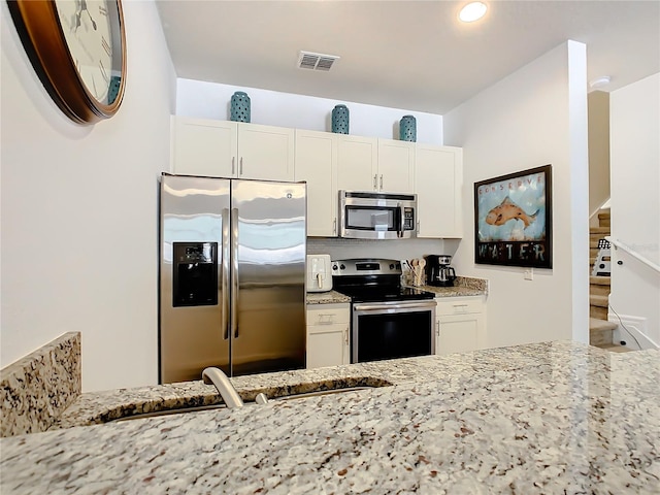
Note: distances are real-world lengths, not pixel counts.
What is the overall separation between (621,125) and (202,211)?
3949 millimetres

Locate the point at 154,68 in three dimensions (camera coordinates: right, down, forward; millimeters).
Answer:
(-975, -992, 1885)

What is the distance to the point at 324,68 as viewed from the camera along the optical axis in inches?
103

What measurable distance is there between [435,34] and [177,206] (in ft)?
6.40

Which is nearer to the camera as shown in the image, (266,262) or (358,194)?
(266,262)

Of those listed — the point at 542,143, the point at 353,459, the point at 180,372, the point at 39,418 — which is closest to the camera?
the point at 353,459

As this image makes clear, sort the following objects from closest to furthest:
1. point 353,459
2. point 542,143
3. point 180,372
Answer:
point 353,459 < point 180,372 < point 542,143

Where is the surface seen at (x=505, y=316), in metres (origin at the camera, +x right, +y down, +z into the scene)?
(1.41, 0.55, 2.73)

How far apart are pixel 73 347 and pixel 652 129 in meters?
4.38

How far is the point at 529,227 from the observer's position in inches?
99.0

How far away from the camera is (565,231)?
226 cm

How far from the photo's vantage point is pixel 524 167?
2568mm

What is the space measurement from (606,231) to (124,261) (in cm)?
523

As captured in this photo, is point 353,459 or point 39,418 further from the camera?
point 39,418

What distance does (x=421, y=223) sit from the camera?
10.3 feet

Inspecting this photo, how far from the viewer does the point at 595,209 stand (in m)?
4.82

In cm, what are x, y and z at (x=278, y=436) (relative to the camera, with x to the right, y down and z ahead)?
(-7, 25, 44)

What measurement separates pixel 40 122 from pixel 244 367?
1748 mm

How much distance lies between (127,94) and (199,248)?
0.92 metres

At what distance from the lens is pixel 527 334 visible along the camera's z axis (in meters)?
2.53

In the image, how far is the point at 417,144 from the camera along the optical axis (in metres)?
3.14

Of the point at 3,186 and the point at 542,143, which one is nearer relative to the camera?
the point at 3,186

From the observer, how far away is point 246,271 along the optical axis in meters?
2.14
